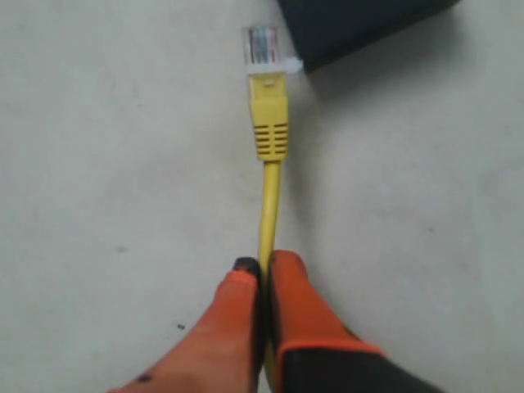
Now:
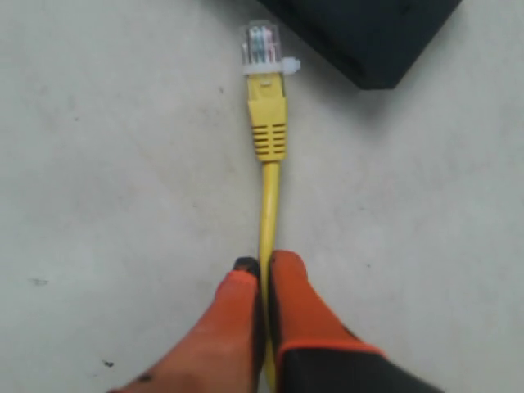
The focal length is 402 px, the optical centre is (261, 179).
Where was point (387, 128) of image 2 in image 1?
[428, 76]
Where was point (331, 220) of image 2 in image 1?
[377, 180]
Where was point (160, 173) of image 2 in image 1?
[206, 149]
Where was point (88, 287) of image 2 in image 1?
[159, 253]
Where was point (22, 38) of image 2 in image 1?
[92, 51]
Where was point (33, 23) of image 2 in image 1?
[99, 37]
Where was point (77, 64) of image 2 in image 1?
[132, 64]
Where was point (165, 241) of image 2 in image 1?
[217, 209]
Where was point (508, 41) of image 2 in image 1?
out of view
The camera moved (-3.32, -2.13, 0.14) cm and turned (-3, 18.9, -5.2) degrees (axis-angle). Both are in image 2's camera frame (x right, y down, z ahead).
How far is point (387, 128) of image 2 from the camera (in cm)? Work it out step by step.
Match in image 1: (428, 76)
Lens distortion: small
With the camera's turn undone = (428, 76) rotated by (3, -18.9, 5.2) degrees = (297, 71)
Disparity in x = 297 - 387 = -90 px
Pixels from centre = 297 - 261 = 36 px
Depth = (focal length × move right - pixels from centre × move ahead) / disparity = (402 × (-3.32) - 36 × 0.14) / (-90) = (-1334.64 - 5.04) / (-90) = -1339.68 / (-90) = 14.9 cm
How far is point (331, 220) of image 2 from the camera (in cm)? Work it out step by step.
Match in image 1: (377, 180)
Lens distortion: small
With the camera's turn undone = (377, 180) rotated by (3, -18.9, 5.2) degrees = (242, 163)
Disparity in x = 242 - 331 = -89 px
Pixels from centre = 242 - 261 = -19 px
Depth = (focal length × move right - pixels from centre × move ahead) / disparity = (402 × (-3.32) - (-19) × 0.14) / (-89) = (-1334.64 - (-2.66)) / (-89) = -1331.98 / (-89) = 15.0 cm
